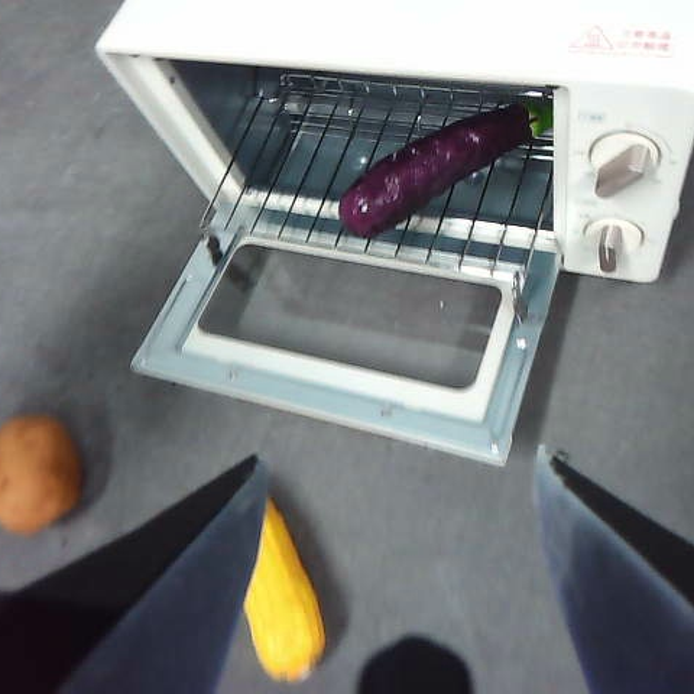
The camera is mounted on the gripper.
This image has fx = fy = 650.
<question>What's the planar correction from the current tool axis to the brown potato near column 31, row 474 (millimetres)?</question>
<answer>262mm left, 178mm down</answer>
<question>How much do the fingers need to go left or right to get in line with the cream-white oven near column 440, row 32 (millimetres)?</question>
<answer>19mm right</answer>
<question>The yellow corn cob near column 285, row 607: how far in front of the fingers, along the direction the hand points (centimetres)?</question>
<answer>19.8cm</answer>
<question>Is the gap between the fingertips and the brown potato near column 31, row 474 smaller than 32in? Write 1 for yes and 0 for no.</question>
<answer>1</answer>
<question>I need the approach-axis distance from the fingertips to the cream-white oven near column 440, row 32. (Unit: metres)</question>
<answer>0.272m</answer>
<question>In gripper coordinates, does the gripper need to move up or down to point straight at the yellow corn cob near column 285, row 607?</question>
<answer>Down</answer>
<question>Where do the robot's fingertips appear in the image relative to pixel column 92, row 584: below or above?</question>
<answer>Above</answer>
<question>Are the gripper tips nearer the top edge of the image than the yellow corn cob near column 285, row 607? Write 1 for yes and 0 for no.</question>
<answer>1</answer>
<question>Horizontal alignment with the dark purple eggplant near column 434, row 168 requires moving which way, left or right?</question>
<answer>Right</answer>
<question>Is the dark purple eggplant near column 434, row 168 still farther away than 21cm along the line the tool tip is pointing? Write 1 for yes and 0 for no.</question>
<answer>1</answer>
